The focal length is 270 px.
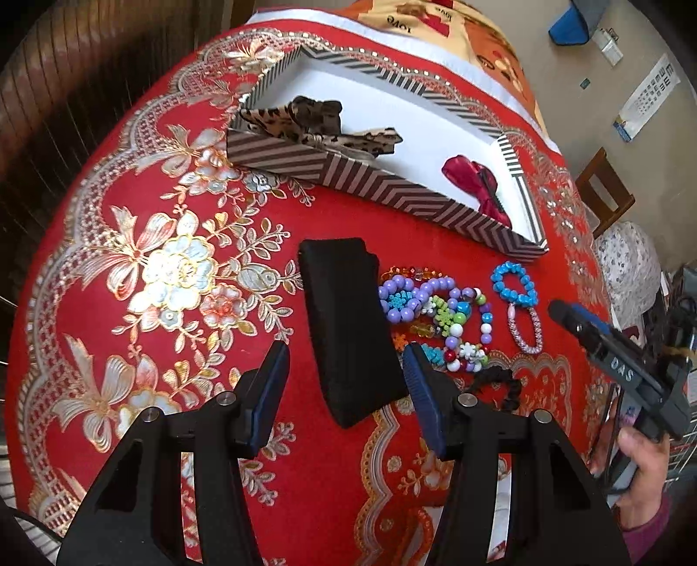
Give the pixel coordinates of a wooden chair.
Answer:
(603,192)

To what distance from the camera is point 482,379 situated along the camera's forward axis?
180mm

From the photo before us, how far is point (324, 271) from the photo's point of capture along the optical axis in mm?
150

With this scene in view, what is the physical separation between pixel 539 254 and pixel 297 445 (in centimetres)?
28.9

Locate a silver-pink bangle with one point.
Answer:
[525, 325]

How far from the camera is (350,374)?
0.135 meters

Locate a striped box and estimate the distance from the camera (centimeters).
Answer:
(375, 185), 19.7 centimeters

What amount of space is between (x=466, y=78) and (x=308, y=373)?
0.522 m

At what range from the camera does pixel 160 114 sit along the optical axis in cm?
18.7

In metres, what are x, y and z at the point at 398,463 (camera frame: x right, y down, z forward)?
(0.036, 0.119, 0.149)

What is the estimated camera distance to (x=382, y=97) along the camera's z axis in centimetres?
29.3

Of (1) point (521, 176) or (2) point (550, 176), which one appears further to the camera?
(2) point (550, 176)

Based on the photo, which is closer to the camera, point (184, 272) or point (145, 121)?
point (184, 272)

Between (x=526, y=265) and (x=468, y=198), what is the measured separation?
4.17 inches

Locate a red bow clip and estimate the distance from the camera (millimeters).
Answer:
[475,185], 261 millimeters

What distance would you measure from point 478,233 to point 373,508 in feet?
0.803

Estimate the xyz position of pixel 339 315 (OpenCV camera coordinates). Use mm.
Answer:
(-3, 16, 144)

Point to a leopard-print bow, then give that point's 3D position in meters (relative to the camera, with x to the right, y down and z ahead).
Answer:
[314, 122], at (-0.027, -0.146, 0.208)

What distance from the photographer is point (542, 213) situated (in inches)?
13.33

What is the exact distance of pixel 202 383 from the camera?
0.436 feet

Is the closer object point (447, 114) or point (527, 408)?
point (527, 408)

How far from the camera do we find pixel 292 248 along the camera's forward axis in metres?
0.180

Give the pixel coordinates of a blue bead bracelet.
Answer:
(514,283)
